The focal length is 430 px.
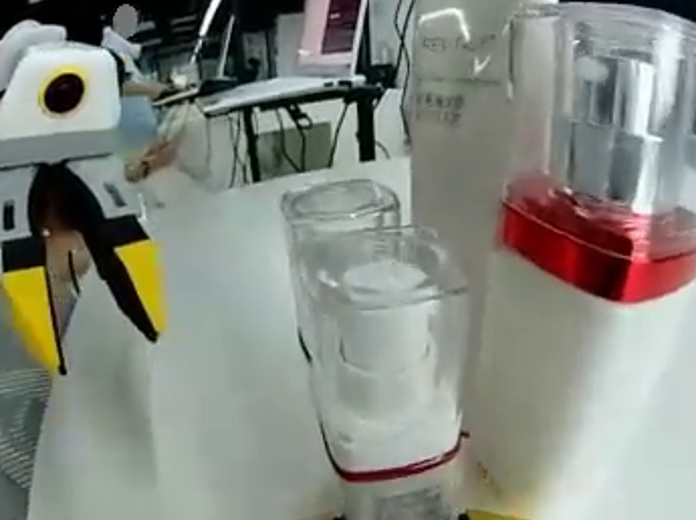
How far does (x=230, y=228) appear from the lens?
455 mm

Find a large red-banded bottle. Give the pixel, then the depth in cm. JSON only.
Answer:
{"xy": [590, 250], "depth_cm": 6.3}

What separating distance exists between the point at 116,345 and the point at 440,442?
27.8 cm

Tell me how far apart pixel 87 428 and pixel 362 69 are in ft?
2.149

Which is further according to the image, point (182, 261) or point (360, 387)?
point (182, 261)

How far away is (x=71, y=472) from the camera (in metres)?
0.173

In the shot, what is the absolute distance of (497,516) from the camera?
0.090 meters

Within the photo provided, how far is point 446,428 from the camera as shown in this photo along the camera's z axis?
75 mm

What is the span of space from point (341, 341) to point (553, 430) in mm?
51

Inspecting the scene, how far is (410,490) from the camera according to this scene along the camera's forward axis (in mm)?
77

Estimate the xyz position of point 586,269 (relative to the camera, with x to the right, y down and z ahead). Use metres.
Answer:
(0.039, 0.000, 0.064)

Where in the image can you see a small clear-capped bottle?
(392, 422)

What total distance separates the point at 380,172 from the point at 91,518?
0.542 meters

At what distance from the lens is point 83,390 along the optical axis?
0.234 meters

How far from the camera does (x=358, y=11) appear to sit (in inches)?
24.87

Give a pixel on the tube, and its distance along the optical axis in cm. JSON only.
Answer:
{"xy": [479, 49], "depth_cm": 9.5}

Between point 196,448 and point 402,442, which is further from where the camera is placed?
point 196,448

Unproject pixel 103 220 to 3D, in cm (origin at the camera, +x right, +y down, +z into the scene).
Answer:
(-12.1, -2.4, 18.7)

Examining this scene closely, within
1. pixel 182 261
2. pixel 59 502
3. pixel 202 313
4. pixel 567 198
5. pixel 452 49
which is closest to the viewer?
pixel 567 198

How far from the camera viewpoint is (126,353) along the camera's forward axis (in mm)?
267
